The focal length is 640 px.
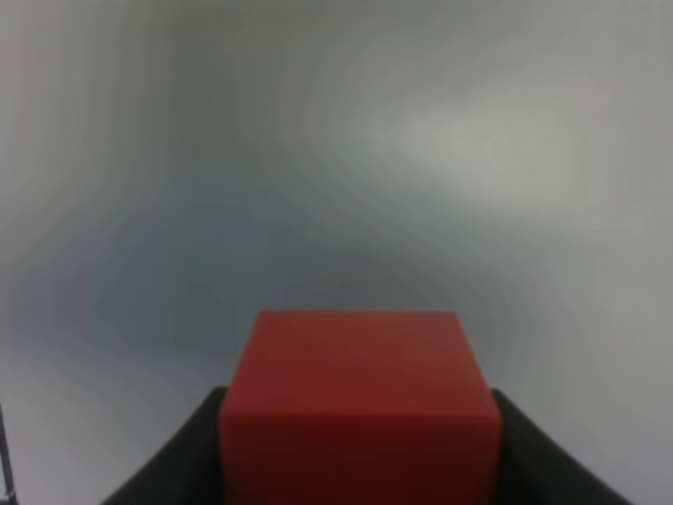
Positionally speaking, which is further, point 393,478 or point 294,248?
point 294,248

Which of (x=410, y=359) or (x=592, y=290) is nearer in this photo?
(x=410, y=359)

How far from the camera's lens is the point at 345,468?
0.096 metres

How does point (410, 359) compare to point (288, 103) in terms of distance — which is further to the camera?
point (288, 103)

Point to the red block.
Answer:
(358, 405)

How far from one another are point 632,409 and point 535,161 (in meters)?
0.083

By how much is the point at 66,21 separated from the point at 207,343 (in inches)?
3.76

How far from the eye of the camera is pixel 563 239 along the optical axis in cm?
17.9

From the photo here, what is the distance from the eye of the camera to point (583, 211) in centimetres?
17.7

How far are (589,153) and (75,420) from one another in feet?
0.559

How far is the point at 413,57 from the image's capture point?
16.6cm

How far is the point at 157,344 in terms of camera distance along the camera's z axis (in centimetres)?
19.2

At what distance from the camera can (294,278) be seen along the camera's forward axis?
0.185 metres

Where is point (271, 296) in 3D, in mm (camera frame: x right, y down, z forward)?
(-18, 14, 186)

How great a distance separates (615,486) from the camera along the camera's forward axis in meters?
0.202

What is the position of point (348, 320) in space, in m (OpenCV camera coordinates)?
(0.003, 0.014, 0.126)

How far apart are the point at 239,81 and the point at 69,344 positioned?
3.68 inches

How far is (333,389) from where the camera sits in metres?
0.100
